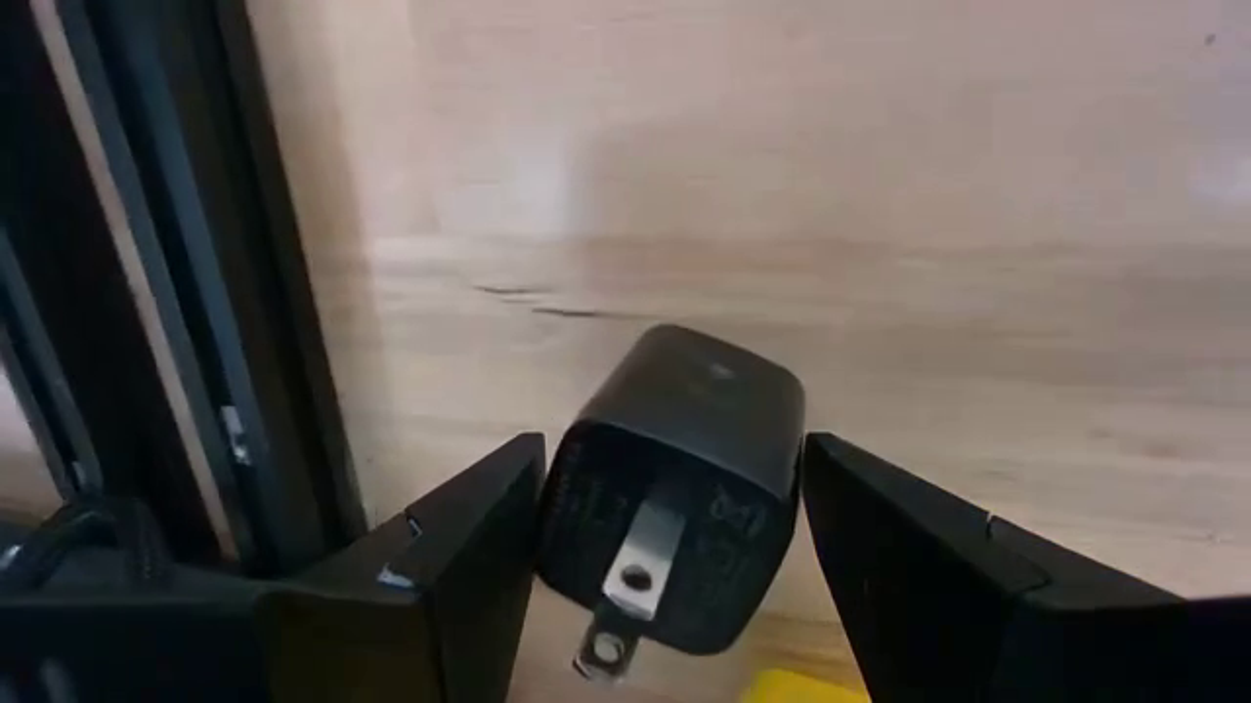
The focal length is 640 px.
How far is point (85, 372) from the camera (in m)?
0.142
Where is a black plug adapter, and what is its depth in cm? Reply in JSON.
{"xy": [671, 491], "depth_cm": 8.5}
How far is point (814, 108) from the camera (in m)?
0.096
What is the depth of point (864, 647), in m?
0.085
